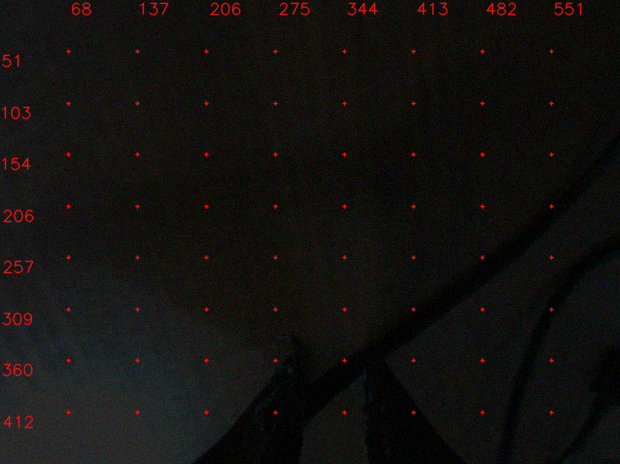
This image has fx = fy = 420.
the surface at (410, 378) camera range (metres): 0.11
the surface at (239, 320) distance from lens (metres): 0.09
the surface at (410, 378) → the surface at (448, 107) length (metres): 0.07
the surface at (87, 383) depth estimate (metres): 0.08
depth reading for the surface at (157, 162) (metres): 0.07
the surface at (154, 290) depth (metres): 0.08
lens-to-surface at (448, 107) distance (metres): 0.08
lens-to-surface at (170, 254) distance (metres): 0.08
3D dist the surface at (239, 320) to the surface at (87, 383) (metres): 0.03
